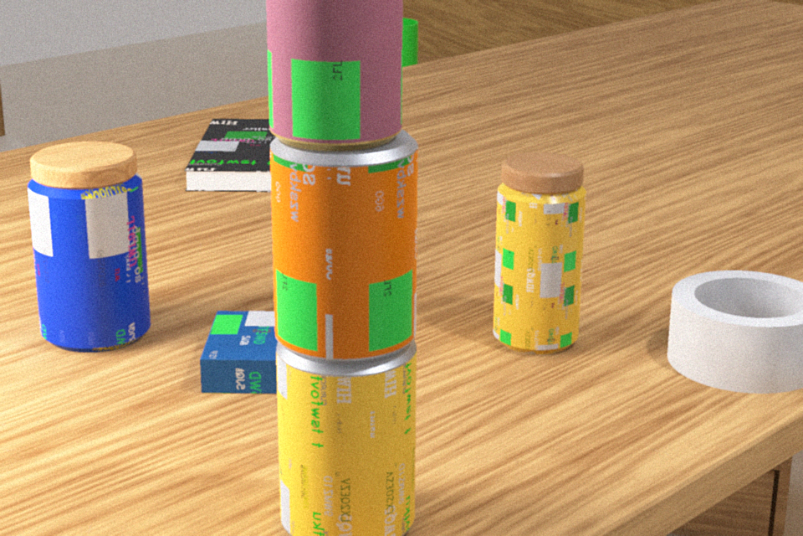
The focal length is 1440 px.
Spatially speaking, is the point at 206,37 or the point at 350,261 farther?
the point at 206,37

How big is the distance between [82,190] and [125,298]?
8.4cm

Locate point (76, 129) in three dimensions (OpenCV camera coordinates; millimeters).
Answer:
(-1151, -490, 5084)

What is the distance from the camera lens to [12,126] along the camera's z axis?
512.1 cm

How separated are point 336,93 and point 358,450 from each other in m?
0.187

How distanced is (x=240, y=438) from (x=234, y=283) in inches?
10.61

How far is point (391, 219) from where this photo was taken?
2.311 feet

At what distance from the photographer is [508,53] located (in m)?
1.974

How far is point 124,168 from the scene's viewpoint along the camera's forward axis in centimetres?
98.0

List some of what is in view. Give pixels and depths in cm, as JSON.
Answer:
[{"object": "jar", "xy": [539, 252], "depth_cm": 98.0}]

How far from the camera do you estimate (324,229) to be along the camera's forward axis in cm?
69.8

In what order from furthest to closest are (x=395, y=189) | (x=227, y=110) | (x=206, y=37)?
(x=206, y=37) > (x=227, y=110) > (x=395, y=189)

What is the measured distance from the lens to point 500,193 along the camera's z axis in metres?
0.989

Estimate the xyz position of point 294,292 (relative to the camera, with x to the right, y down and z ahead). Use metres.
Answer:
(-0.054, 0.012, 0.718)

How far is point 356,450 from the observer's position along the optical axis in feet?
2.425

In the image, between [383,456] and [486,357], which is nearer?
[383,456]

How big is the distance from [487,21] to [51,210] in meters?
4.933

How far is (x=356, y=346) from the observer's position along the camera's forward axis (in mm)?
719
